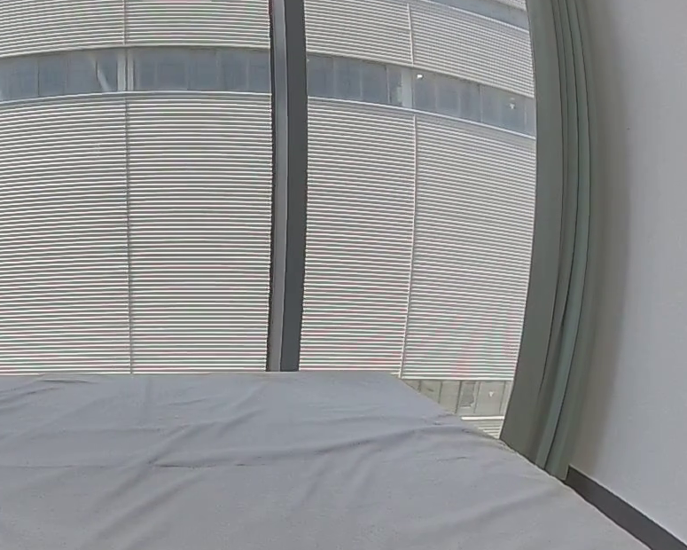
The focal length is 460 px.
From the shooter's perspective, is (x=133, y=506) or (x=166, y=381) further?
(x=166, y=381)

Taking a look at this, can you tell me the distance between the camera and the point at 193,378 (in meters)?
1.286

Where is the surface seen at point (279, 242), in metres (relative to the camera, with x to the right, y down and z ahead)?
(-0.201, -0.107, 1.536)

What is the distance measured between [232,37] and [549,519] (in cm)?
161.5

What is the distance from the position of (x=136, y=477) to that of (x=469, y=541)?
0.523m

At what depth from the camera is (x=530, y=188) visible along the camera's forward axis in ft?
6.143

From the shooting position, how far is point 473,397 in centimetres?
181.7

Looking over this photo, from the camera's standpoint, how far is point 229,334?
5.102 feet

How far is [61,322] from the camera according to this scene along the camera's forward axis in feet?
4.275

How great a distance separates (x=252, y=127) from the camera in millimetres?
1586

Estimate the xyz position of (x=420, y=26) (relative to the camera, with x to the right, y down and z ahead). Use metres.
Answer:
(0.328, -0.895, 1.731)

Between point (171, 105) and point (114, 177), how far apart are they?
0.311 metres

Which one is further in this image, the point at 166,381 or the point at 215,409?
the point at 166,381

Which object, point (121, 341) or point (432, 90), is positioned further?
point (432, 90)

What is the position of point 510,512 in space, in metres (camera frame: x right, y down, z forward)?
(0.296, 0.356, 0.717)

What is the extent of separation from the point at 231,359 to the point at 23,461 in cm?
96.4

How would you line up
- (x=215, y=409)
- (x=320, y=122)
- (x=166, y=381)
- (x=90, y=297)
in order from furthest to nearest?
(x=320, y=122) > (x=90, y=297) > (x=166, y=381) > (x=215, y=409)

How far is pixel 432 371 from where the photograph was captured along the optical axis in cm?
174.7

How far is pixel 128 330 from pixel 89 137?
0.656 m

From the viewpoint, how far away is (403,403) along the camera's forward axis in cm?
127.4

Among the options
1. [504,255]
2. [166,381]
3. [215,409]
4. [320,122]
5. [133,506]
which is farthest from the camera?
[504,255]

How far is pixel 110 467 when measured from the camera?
65.8 cm

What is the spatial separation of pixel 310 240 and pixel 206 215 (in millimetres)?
349
